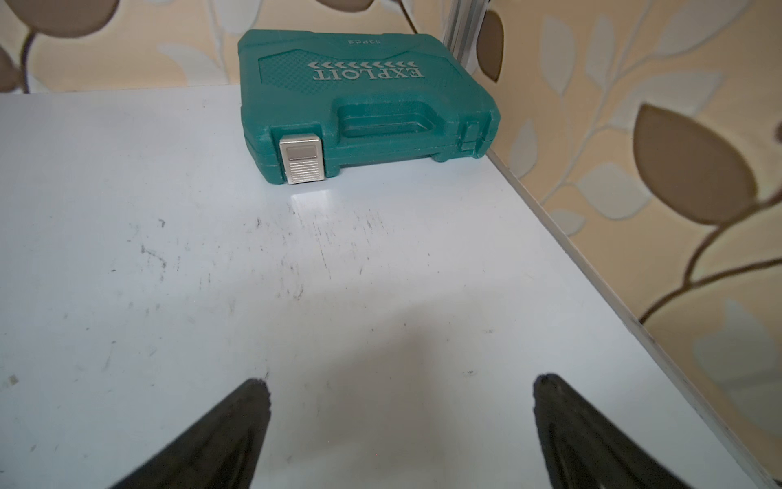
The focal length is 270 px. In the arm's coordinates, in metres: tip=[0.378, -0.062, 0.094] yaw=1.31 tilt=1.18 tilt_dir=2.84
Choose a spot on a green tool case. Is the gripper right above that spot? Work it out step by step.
Green tool case: pixel (363, 101)
Spot straight below the gripper: (382, 432)
Error right in the image ≈ -0.034 m
Error up in the image ≈ 0.244 m
Image right, in the arm's axes = (cos(yaw), sin(yaw)) = (cos(1.31), sin(1.31)) = (0.258, 0.966)
Image up, in the arm's axes = (-sin(yaw), cos(yaw)) = (-0.966, 0.258)
Move = error right × image right + error up × image up = -0.034 × (0.258, 0.966) + 0.244 × (-0.966, 0.258) = (-0.244, 0.030) m
New position = tip + move = (0.378, -0.062) + (-0.244, 0.030) = (0.134, -0.032) m
Length of the move = √((-0.244)² + 0.030²) = 0.246 m
Lined up (within 0.02 m)? 0.246 ≥ 0.02, so no
